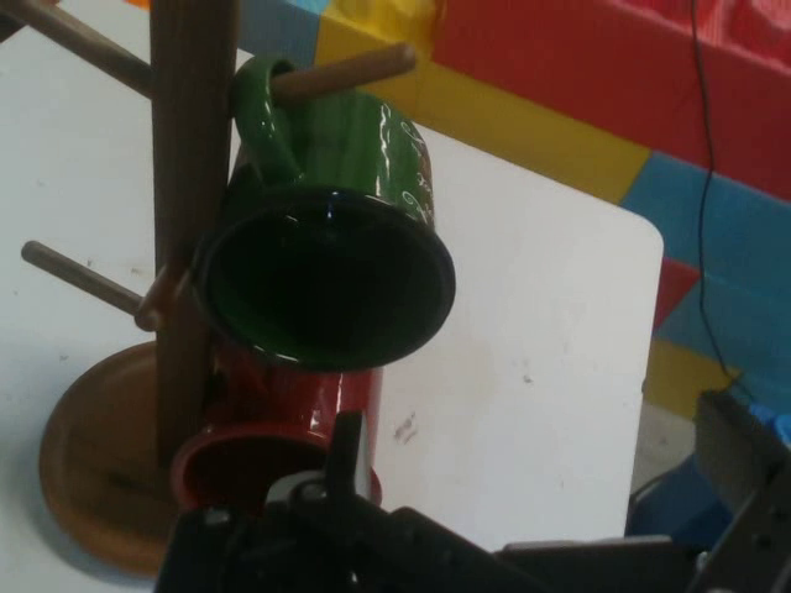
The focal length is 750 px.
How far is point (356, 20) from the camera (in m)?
0.932
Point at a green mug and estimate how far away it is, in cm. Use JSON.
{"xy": [325, 268], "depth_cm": 32.0}
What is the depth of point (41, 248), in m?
0.308
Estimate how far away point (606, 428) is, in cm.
53.5
